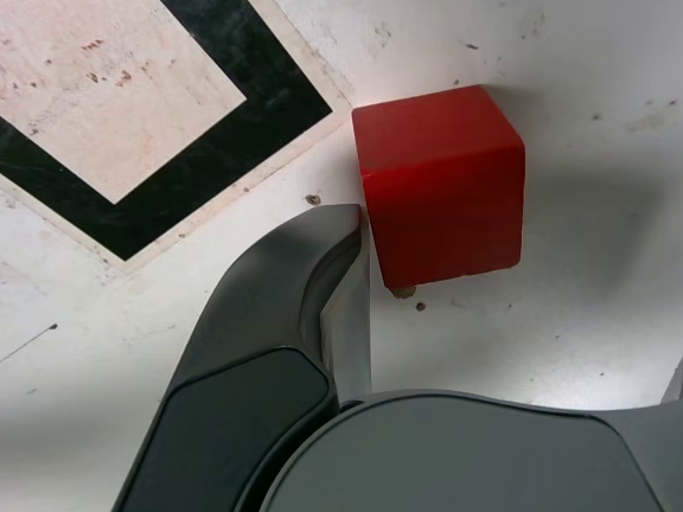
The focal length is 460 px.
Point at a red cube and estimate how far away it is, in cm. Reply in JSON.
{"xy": [441, 155], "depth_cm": 10.9}
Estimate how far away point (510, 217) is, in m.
0.118
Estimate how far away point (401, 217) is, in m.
0.117
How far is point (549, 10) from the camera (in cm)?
12.4
